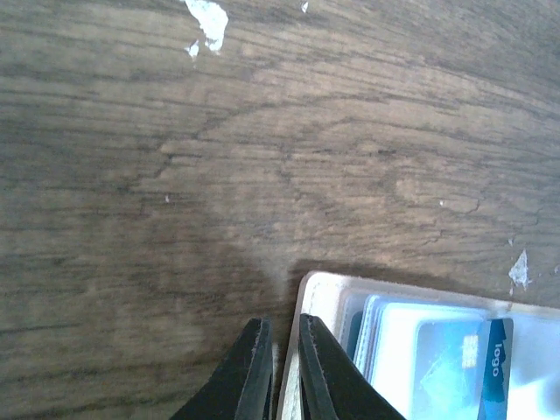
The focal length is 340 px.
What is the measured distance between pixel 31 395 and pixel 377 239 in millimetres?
103

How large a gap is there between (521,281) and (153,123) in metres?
0.167

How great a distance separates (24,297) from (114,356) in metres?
0.024

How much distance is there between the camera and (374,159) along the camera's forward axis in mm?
118

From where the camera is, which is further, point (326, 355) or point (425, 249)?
point (425, 249)

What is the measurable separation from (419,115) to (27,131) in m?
0.122

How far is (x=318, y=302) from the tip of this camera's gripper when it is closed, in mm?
15

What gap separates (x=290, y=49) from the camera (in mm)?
105

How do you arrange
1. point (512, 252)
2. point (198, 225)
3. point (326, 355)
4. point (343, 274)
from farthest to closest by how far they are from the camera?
point (512, 252), point (343, 274), point (198, 225), point (326, 355)

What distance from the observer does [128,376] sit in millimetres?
83

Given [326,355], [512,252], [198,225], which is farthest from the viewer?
[512,252]

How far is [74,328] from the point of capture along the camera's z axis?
0.078m

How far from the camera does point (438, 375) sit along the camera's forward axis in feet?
0.364

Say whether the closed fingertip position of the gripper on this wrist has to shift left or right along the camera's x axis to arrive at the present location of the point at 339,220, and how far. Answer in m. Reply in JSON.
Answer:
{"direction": "right", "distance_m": 0.018}

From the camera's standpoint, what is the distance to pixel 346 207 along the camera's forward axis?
11.3cm

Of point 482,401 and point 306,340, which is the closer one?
point 306,340

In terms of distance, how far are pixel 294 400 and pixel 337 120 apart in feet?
0.288

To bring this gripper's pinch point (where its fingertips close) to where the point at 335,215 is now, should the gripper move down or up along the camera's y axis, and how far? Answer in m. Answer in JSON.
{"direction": "up", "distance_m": 0.034}

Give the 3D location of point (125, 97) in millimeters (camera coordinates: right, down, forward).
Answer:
(-39, -28, 84)

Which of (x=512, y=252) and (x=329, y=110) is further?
(x=512, y=252)

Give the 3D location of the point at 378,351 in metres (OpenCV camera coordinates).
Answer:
(0.028, 0.041, 0.100)

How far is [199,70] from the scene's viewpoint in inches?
3.63

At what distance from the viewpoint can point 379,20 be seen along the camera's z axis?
121 mm

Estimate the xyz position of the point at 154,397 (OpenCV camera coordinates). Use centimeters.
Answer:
(-3.2, 4.6, 8.5)

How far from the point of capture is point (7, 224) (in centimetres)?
7.3

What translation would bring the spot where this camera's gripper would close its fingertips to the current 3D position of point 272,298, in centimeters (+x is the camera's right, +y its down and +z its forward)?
(-0.4, -1.0, 0.5)

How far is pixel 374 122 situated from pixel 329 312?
2.59 inches
